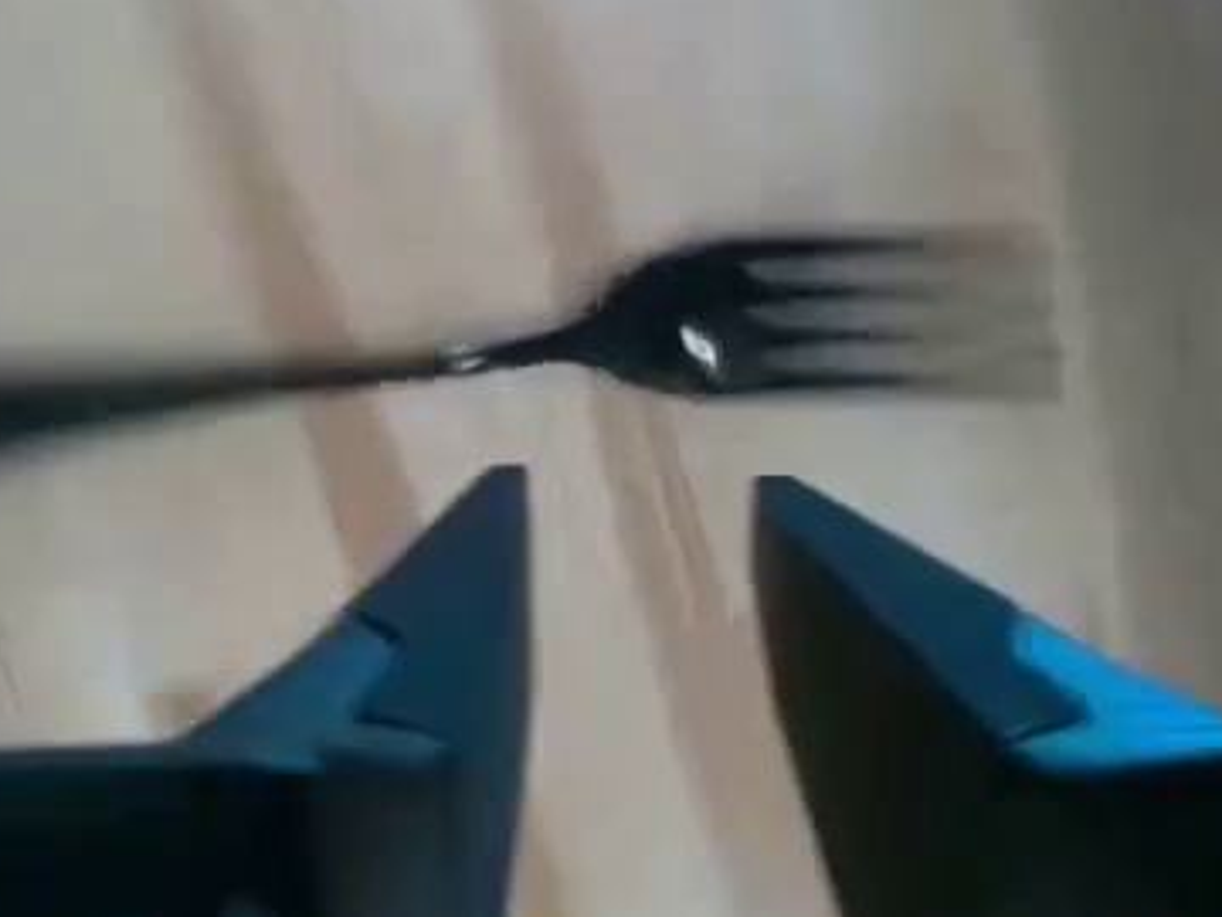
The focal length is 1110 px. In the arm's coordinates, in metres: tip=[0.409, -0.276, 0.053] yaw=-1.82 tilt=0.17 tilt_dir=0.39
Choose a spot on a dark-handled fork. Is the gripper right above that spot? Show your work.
Dark-handled fork: pixel (480, 361)
Spot straight below the gripper: (674, 375)
Error right in the image: about -0.029 m
Error up in the image: about 0.001 m
Image right, in the arm's axes = (cos(yaw), sin(yaw)) = (cos(-1.82), sin(-1.82)) = (-0.247, -0.969)
Image up, in the arm's axes = (-sin(yaw), cos(yaw)) = (0.969, -0.247)
Move = error right * image right + error up * image up = -0.029 * (-0.247, -0.969) + 0.001 * (0.969, -0.247) = (0.008, 0.028) m
New position = tip + move = (0.409, -0.276) + (0.008, 0.028) = (0.417, -0.248) m
Distance to move = sqrt(0.008^2 + 0.028^2) = 0.029 m
Lined up (within 0.02 m)? 0.029 >= 0.02, so no
